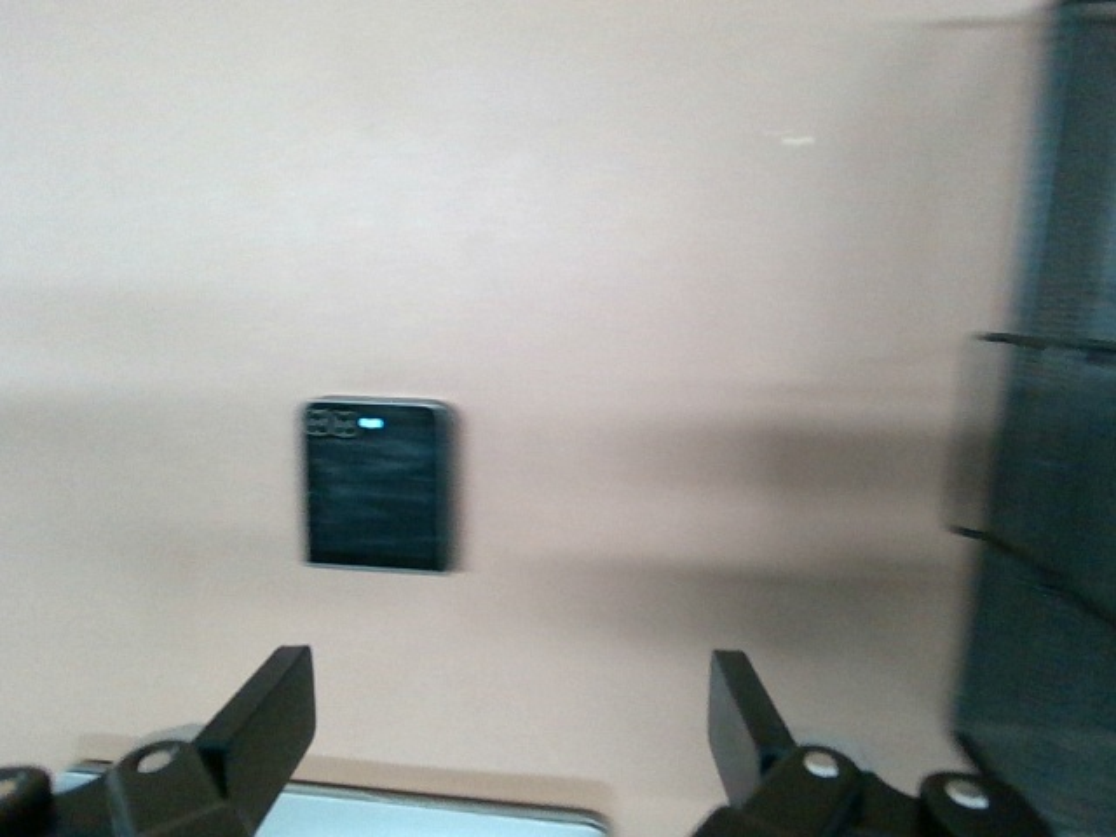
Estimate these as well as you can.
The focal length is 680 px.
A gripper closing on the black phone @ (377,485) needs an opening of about 3.0 in.
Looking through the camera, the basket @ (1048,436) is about 11.5 in away.
